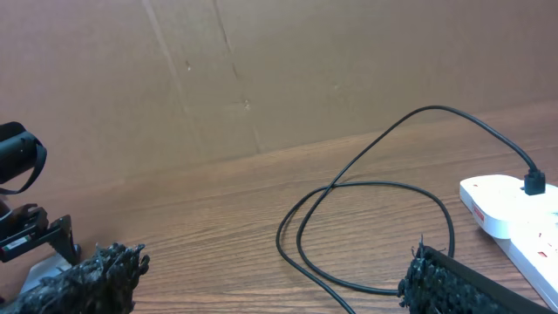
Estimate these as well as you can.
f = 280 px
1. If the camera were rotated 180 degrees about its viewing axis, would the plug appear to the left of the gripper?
yes
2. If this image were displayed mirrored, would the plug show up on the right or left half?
left
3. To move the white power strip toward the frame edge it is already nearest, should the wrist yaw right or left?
left
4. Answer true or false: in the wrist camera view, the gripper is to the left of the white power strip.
true
